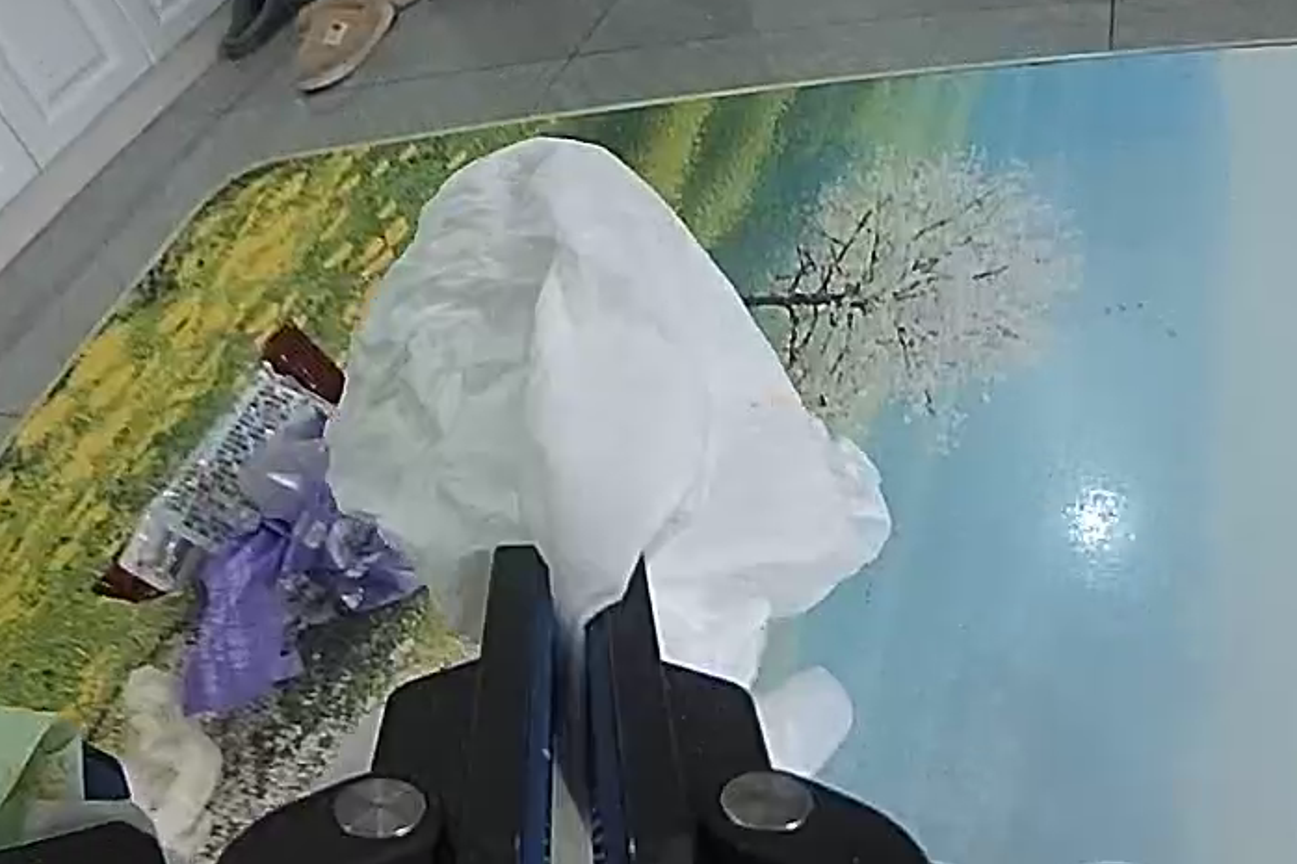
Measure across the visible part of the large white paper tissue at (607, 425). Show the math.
Real span ≈ 5.4 cm
Endpoints: (428, 593), (741, 300)
Apparent span = √((741 - 428)² + (593 - 300)²) = 429 px
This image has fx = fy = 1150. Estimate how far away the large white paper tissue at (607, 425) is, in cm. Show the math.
Depth = focal length × real span / apparent span = 1150 × 5.4 / 429 = 14.5 cm
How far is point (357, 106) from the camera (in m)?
1.912
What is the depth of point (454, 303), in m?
0.151
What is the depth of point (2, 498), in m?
0.467
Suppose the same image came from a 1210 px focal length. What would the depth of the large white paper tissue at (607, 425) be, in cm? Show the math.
Depth = focal length × real span / apparent span = 1210 × 5.4 / 429 = 15.2 cm
